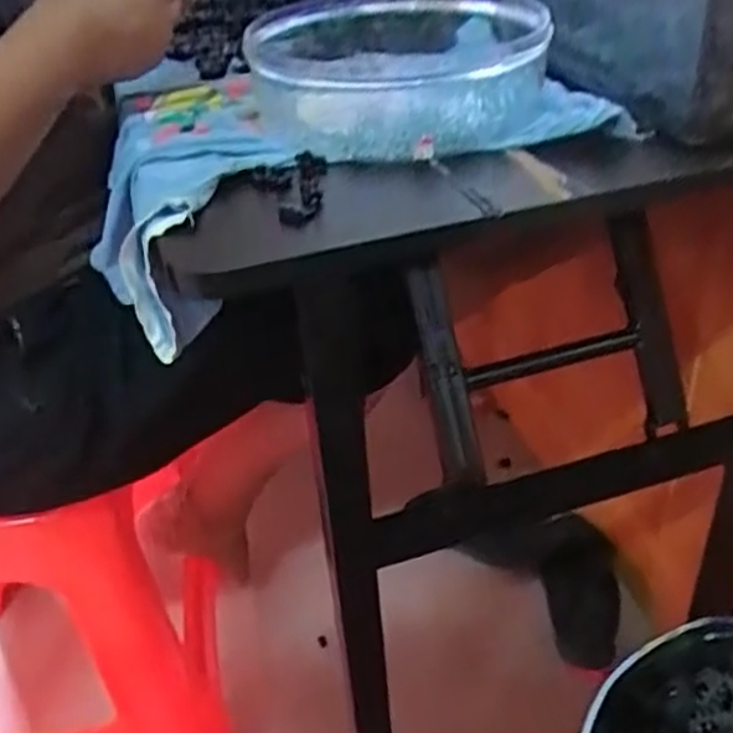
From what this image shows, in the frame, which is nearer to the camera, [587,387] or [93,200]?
[93,200]

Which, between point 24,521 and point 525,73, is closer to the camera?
point 525,73

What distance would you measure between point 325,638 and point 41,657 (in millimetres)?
435

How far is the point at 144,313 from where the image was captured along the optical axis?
478 mm

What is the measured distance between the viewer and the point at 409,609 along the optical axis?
3.861 feet

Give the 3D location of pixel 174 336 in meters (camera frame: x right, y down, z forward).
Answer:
(-0.111, -0.017, 0.468)

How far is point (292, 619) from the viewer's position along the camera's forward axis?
42.10 inches

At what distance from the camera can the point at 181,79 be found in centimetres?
64.0

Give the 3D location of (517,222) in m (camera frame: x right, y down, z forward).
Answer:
(0.083, -0.079, 0.440)

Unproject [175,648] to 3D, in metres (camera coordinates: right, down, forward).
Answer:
(-0.192, 0.284, 0.814)

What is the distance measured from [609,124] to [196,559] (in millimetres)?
710

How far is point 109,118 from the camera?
582 mm

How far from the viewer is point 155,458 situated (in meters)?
0.654

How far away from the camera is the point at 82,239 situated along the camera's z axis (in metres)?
0.574

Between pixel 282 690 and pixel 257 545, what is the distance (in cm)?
18.9

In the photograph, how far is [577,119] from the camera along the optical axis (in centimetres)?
47.9

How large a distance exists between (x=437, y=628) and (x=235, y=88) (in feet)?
2.811

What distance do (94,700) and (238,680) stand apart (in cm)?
30.3

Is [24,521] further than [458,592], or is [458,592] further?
[458,592]

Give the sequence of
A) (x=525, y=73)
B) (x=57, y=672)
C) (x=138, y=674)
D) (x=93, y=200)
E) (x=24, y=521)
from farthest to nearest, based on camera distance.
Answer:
1. (x=57, y=672)
2. (x=138, y=674)
3. (x=24, y=521)
4. (x=93, y=200)
5. (x=525, y=73)

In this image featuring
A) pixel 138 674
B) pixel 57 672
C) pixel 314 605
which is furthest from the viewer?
pixel 57 672

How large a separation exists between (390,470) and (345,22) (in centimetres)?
47.4

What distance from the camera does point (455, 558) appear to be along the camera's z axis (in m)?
1.151
